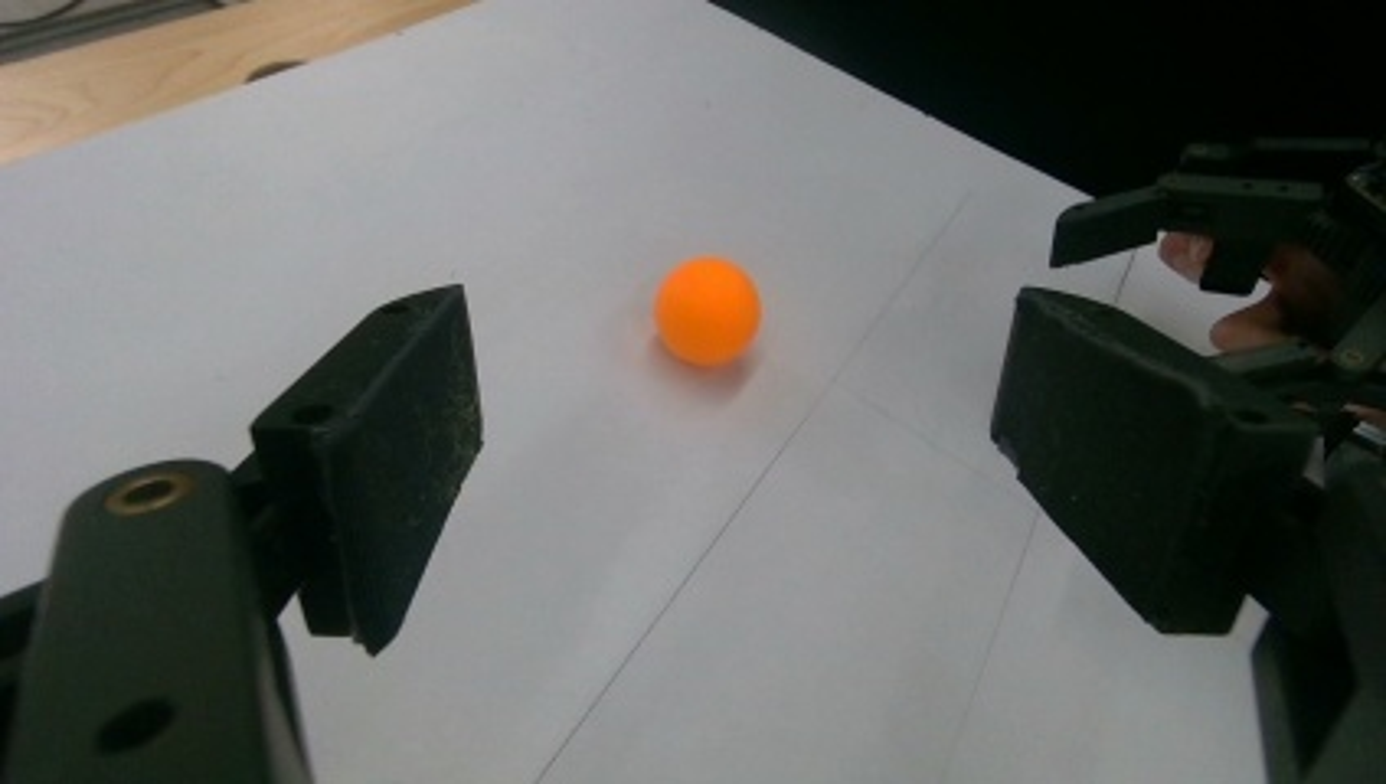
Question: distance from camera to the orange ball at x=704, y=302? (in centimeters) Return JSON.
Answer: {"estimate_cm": 25.2}

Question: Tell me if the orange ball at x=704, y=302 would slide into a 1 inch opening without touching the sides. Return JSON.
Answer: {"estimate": false}

